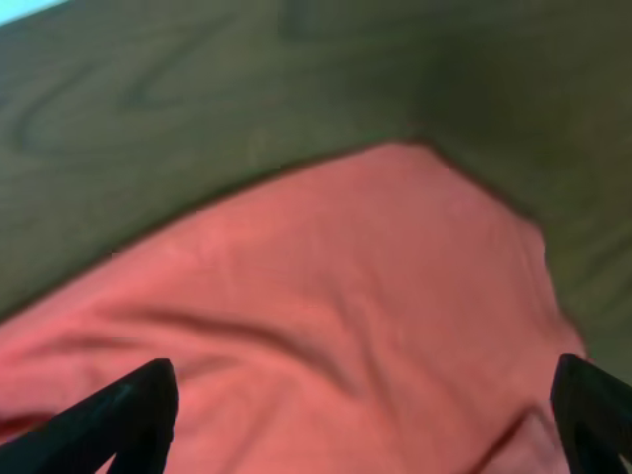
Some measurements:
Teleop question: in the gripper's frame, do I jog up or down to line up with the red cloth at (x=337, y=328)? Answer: Down
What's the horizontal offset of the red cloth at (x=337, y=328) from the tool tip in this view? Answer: Left by 1.7 cm
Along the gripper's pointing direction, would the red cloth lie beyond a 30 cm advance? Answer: No
